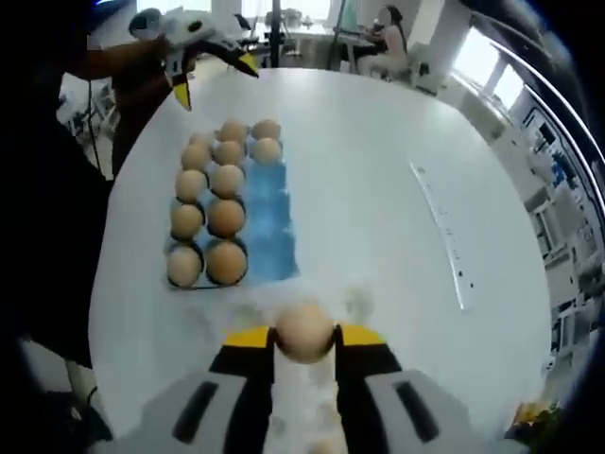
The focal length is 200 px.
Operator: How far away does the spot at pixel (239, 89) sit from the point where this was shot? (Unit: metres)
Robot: 0.394 m, roughly.
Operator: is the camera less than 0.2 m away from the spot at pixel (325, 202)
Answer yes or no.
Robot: No.
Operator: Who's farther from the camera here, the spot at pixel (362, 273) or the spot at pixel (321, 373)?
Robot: I'd go with the spot at pixel (362, 273).
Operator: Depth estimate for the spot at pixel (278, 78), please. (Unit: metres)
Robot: Around 0.436 m.
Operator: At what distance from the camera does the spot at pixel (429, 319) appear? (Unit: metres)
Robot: About 0.198 m from the camera.
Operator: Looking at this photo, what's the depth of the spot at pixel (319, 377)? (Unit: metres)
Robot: About 0.141 m from the camera.
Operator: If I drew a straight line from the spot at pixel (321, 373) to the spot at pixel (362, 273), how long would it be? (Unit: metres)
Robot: approx 0.118 m
